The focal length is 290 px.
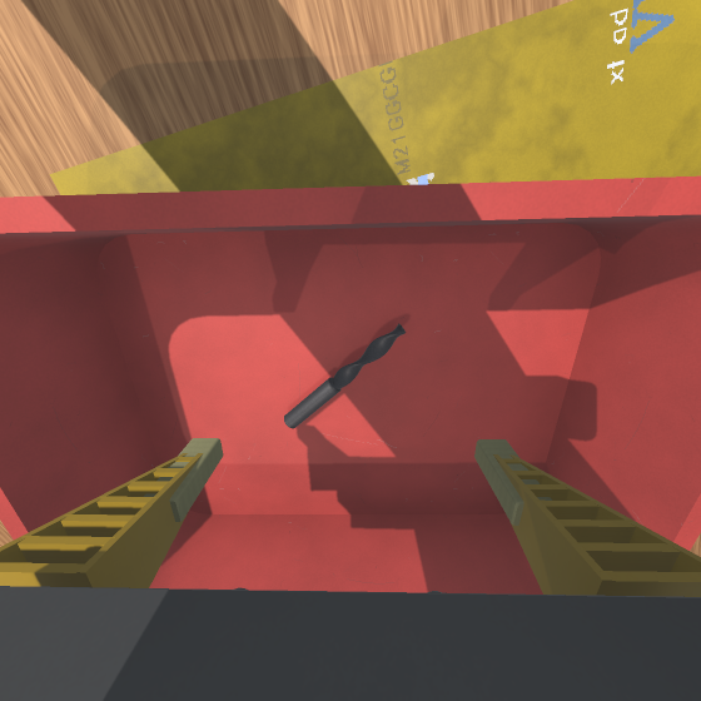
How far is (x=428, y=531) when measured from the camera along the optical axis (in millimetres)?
193

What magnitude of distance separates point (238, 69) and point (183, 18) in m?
0.025

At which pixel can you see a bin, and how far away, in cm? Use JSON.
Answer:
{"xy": [307, 307], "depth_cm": 15.1}

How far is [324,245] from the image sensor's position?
14.0cm

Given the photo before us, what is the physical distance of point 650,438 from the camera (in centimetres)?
11.8

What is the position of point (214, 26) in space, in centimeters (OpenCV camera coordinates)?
(-5.3, -12.6, 11.4)

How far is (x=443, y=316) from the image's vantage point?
0.151 metres

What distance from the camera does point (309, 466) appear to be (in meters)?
0.190

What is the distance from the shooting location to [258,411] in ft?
0.575

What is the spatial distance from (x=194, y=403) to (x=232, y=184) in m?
0.121

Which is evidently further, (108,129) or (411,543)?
(411,543)

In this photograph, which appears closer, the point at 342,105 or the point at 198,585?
the point at 342,105

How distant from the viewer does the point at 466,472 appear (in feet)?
0.623

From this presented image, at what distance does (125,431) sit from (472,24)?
24.8 cm

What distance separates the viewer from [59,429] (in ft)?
0.419

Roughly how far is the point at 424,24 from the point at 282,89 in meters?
0.060

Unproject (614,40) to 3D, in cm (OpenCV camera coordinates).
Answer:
(10.2, -11.9, 11.3)

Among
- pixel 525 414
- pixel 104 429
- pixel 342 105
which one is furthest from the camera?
pixel 525 414
